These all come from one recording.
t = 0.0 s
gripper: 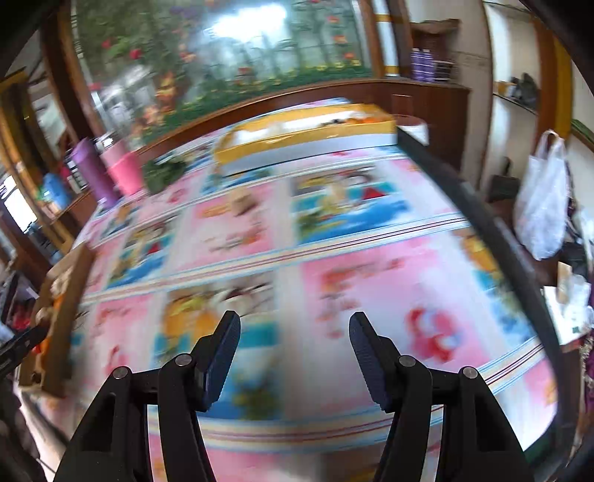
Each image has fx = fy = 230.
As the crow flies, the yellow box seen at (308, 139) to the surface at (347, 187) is 11.1cm.
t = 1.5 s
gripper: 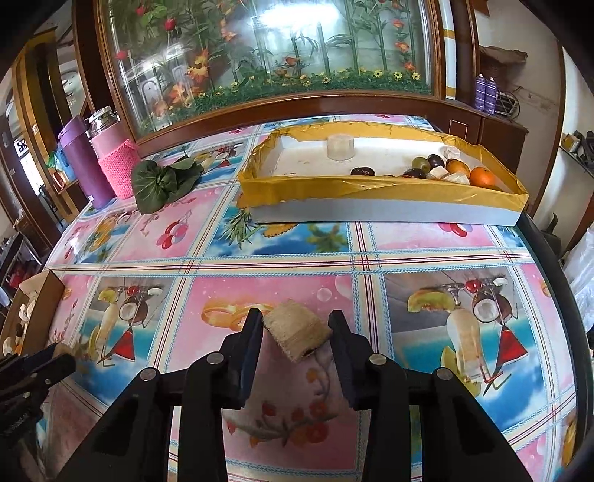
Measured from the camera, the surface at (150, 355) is 13.4cm away.
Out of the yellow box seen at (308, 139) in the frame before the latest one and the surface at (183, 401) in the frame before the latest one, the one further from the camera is the yellow box seen at (308, 139) in the frame before the latest one.
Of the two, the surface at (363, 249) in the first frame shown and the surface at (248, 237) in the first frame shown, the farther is the surface at (248, 237) in the first frame shown.
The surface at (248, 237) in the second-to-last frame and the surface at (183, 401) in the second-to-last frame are 20.2cm apart.
